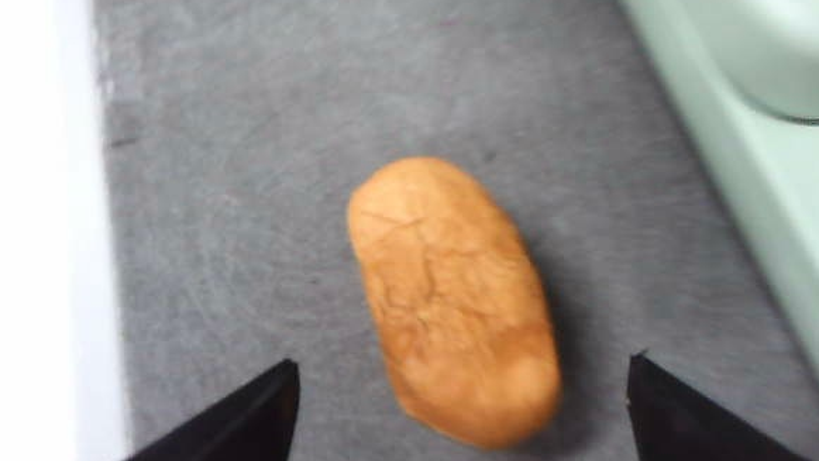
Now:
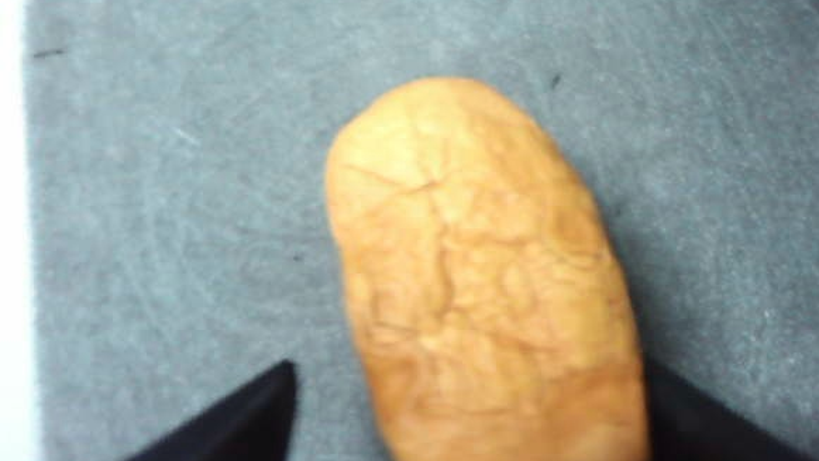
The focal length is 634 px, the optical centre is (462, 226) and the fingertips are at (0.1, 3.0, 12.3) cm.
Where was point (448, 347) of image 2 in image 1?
[434, 316]
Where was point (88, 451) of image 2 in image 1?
[166, 421]
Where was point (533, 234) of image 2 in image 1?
[481, 249]
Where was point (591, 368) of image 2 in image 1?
[520, 326]
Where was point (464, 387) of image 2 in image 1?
[445, 339]
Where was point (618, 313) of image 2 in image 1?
[534, 294]
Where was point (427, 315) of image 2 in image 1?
[420, 298]
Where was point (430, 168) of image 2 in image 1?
[416, 211]
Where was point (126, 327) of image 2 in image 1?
[191, 333]
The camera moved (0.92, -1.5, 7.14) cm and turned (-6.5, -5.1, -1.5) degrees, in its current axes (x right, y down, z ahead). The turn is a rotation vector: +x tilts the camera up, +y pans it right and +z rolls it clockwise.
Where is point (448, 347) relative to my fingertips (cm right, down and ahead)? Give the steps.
Match in image 1: (434, 316)
Lens distortion: small
Without the rotation = (434, 316) rotated by (6.5, 5.1, 1.5) degrees = (489, 243)
Shift in y = 243 - 347 = -104 px
Pixels from centre = 243 - 226 = 17 px
Depth = (focal length * move down - pixels from centre * move ahead) / shift = (634 * (-1.5) - 17 * 7.14) / (-104) = (-951 - 121.38) / (-104) = -1072.38 / (-104) = 10.3 cm
Right of the camera = (x - centre x) * depth / focal length = (448 - 462) * 10.3 / 634 = -0.2 cm
Down from the camera = (y - centre y) * depth / focal length = (347 - 226) * 10.3 / 634 = 2.0 cm
Offset = (right, down, depth) - fingertips = (-0.2, 2.0, 10.3) - (0.1, 3.0, 12.3) = (-0.3, -1.0, -2.0) cm
Would closing now pinch that exact spot? maybe
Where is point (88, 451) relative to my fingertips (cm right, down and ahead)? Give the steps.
Match in image 1: (166, 421)
Lens distortion: small
Without the rotation = (166, 421) rotated by (6.5, 5.1, 1.5) degrees = (235, 333)
Shift in x = 235 - 88 = 147 px
Pixels from centre = 235 - 462 = -227 px
Depth = (focal length * move right - pixels from centre * move ahead) / shift = (634 * 0.92 - (-227) * 7.14) / 147 = (583.28 - (-1620.78)) / 147 = 2204.06 / 147 = 15.0 cm
Right of the camera = (x - centre x) * depth / focal length = (88 - 462) * 15.0 / 634 = -8.8 cm
Down from the camera = (y - centre y) * depth / focal length = (451 - 226) * 15.0 / 634 = 5.3 cm
Offset = (right, down, depth) - fingertips = (-8.8, 5.3, 15.0) - (0.1, 3.0, 12.3) = (-8.9, 2.3, 2.7) cm
Would closing now pinch that exact spot? no
